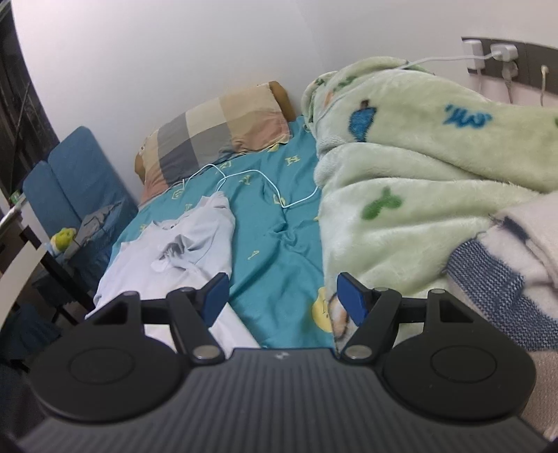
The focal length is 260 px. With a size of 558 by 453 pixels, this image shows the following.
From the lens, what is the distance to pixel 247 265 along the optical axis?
471mm

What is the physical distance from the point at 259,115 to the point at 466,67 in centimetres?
81.7

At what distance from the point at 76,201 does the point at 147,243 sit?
1.01 m

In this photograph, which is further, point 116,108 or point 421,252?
point 116,108

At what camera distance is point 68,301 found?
39.97 inches

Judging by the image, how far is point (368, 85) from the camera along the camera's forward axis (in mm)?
345

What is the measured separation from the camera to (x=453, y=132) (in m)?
0.22

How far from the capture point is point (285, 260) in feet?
1.50

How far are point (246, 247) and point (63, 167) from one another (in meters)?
1.39

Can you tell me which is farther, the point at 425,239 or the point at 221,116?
the point at 221,116

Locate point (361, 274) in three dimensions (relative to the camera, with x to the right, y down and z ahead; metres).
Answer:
(0.066, 0.050, 0.208)

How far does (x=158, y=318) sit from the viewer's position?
0.08 meters

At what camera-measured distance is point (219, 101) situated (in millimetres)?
1081

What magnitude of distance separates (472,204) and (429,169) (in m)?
0.07

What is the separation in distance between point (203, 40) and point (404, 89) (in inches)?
46.90

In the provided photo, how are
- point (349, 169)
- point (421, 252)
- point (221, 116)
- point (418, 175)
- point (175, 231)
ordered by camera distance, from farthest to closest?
point (221, 116) > point (175, 231) > point (349, 169) > point (418, 175) > point (421, 252)

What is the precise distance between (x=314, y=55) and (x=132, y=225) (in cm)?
121.0

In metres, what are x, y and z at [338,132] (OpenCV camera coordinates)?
(0.084, -0.126, 0.373)

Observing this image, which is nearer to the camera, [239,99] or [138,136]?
[239,99]

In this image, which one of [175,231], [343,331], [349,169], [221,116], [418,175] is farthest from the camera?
[221,116]

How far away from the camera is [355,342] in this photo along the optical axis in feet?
0.20

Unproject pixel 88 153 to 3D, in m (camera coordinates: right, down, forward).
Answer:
(-1.117, -0.354, 1.148)

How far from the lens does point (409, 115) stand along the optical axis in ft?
0.88
